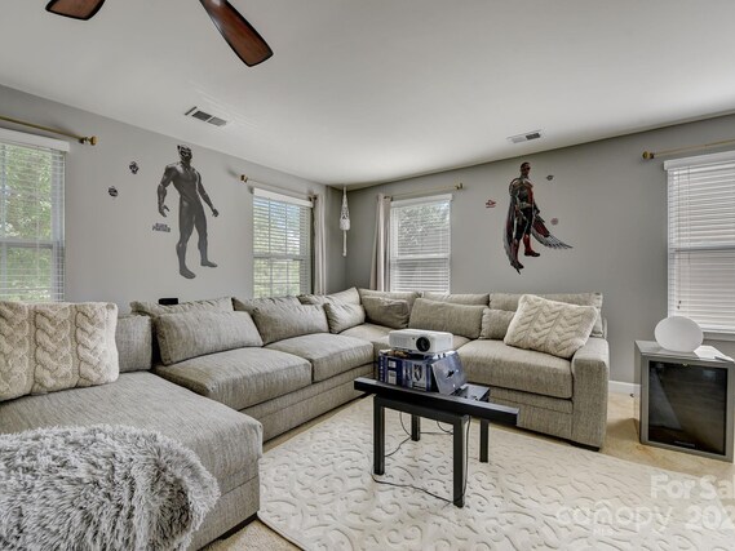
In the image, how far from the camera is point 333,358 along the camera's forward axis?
8.92 ft

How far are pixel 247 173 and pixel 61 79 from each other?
1.66m

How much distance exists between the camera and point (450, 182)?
13.4 ft

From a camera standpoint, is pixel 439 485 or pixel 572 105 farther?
pixel 572 105

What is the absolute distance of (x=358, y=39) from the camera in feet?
5.95

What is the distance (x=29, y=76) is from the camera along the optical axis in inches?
85.2

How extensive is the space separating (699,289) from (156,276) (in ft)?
15.0

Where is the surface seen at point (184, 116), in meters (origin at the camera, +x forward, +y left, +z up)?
(2.70, 1.43, 1.24)

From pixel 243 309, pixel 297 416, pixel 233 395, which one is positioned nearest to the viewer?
pixel 233 395

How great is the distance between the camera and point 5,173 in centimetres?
229

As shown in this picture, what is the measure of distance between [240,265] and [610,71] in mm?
3425

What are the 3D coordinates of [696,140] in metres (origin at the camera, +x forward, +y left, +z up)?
(2.81, -2.71, 1.11)

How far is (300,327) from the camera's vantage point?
317 cm

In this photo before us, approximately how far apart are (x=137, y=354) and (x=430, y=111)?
2.63m

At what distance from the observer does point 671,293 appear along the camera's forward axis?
291 cm

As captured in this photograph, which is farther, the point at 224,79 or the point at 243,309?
the point at 243,309

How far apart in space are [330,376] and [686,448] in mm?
2351

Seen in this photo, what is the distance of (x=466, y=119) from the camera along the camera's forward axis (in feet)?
9.02

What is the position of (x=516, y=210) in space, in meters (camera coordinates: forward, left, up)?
(3.62, -1.56, 0.68)

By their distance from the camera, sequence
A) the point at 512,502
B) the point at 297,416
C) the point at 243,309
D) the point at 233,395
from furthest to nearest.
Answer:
the point at 243,309
the point at 297,416
the point at 233,395
the point at 512,502

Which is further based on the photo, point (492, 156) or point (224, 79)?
point (492, 156)

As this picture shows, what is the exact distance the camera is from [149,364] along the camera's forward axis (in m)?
2.25

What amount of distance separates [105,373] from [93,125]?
1.95m
